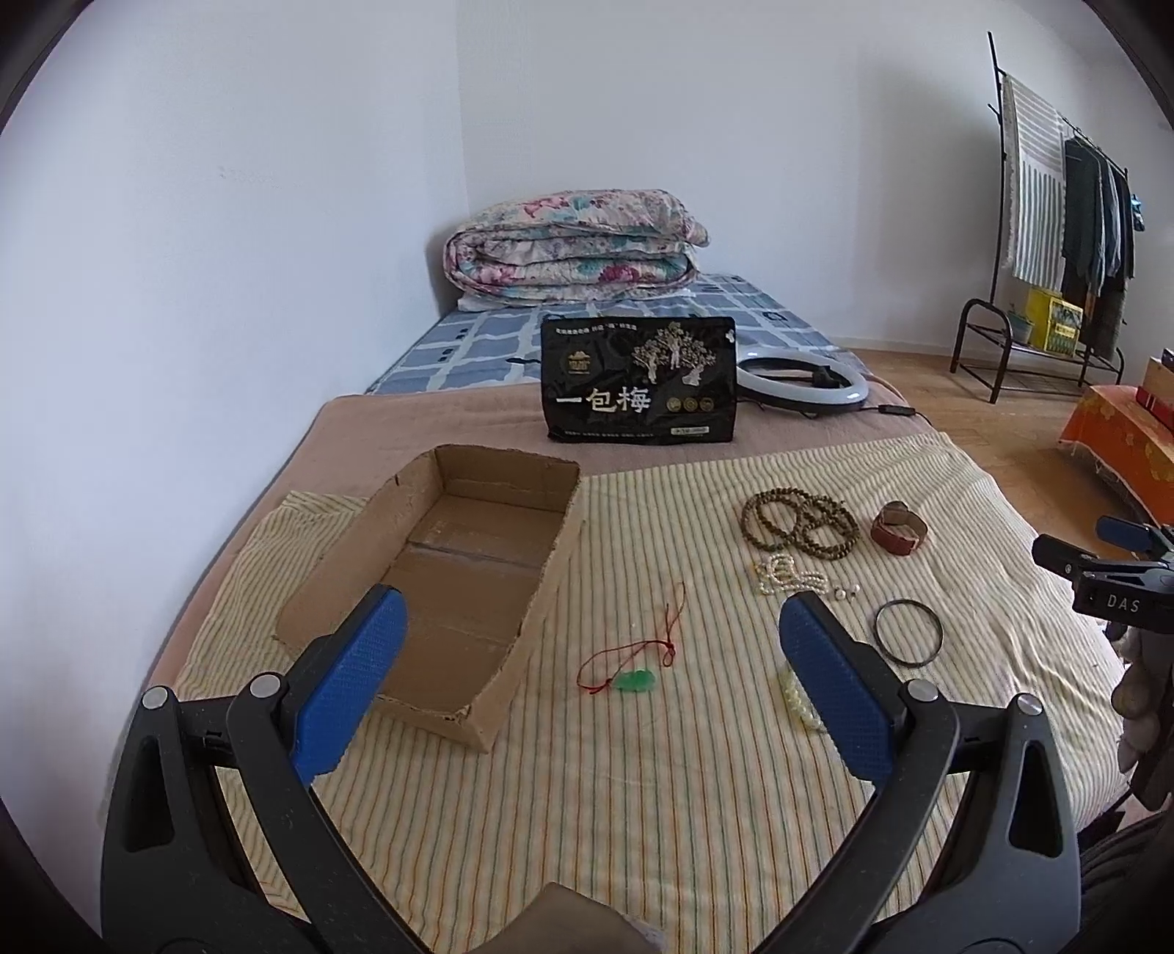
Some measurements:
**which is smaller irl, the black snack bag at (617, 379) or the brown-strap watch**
the brown-strap watch

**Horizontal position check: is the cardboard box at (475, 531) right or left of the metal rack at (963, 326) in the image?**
left

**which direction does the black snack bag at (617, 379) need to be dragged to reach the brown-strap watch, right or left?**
right

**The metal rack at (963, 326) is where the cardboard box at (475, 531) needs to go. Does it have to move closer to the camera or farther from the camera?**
farther

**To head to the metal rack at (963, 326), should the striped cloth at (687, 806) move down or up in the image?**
up

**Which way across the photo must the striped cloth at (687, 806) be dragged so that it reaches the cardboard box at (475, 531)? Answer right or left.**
left

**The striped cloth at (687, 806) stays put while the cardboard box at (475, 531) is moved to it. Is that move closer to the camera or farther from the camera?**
closer

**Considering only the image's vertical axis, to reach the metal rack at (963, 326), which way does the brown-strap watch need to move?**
up

